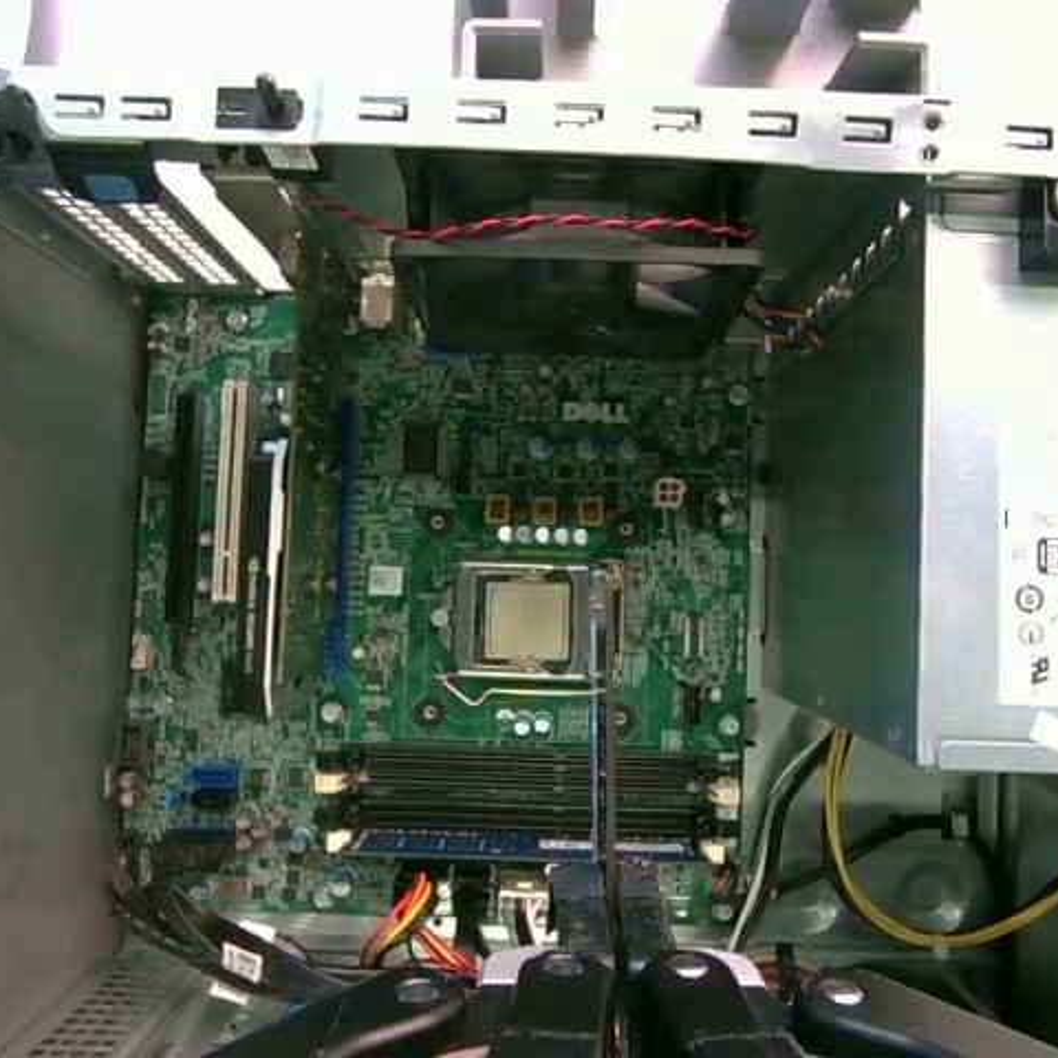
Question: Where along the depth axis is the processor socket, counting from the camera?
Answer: ~0.342 m

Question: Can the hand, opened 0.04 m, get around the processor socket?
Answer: No

